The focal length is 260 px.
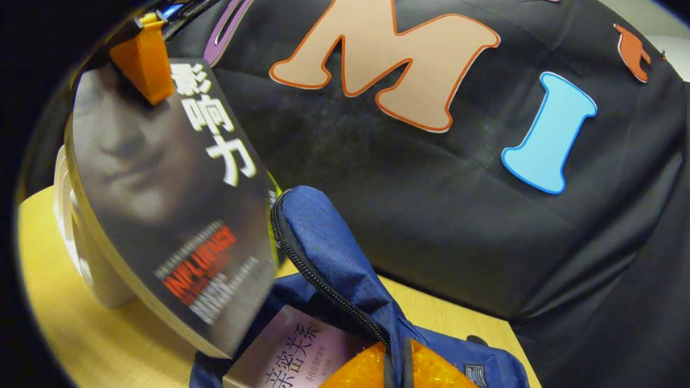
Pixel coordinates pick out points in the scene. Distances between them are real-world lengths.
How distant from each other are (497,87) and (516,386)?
0.581m

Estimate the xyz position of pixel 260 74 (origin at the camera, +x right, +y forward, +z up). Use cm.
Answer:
(-20.7, 50.4, 31.0)

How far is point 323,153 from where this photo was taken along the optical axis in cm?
52.0

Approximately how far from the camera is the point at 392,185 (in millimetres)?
499

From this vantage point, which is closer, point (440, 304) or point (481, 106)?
point (481, 106)

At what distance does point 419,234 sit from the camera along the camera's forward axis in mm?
508

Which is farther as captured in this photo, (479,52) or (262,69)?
(262,69)

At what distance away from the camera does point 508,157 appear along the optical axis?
1.394 ft

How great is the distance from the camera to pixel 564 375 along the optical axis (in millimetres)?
368

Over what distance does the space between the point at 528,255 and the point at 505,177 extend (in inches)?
8.38

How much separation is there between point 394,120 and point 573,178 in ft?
1.335

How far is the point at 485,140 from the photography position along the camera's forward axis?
432 millimetres

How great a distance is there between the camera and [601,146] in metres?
0.348

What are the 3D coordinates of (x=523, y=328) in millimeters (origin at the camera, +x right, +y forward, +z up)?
(468, 476, -407)

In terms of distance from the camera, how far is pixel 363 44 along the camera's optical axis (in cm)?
42.0

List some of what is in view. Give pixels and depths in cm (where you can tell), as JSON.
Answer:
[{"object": "pale pink paperback book", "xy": [291, 357]}, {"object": "black cloth wall", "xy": [572, 259], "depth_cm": 41.1}, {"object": "yellow wooden table", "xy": [122, 357]}, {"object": "blue fabric schoolbag", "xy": [339, 259]}]

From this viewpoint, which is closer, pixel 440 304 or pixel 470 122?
pixel 470 122

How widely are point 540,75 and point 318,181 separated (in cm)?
53.7
